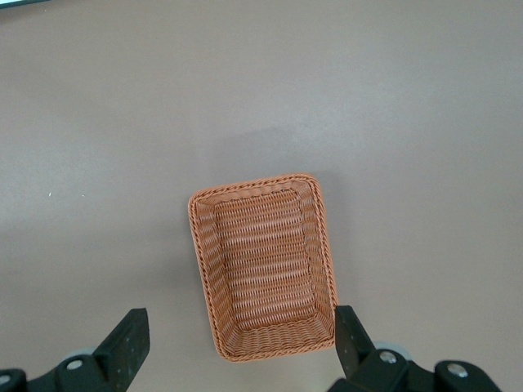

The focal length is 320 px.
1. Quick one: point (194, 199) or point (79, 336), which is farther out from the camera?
point (79, 336)
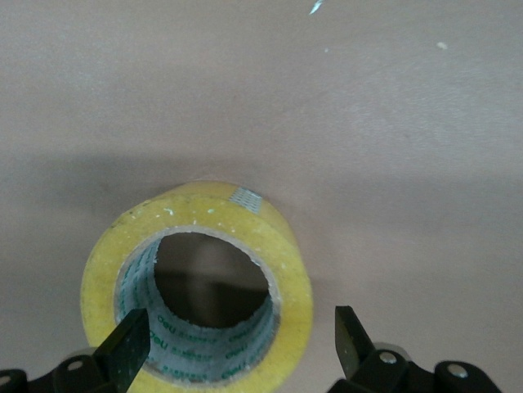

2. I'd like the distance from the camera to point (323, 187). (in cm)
approximately 17.1 centimetres
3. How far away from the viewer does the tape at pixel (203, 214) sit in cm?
approximately 13.8 centimetres
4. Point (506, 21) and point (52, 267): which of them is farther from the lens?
point (52, 267)
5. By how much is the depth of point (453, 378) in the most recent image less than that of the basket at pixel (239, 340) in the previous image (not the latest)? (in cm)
54.0 centimetres
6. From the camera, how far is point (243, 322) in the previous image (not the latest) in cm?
approximately 65.3 centimetres
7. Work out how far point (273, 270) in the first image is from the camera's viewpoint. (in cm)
approximately 63.9 centimetres
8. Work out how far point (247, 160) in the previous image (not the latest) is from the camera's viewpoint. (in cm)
approximately 61.9 centimetres
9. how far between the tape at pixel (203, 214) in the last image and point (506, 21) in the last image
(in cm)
approximately 17.5 centimetres
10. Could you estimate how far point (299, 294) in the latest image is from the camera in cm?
approximately 14.2 centimetres
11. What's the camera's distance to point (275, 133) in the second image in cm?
approximately 16.7 centimetres
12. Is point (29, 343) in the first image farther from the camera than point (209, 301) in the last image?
yes
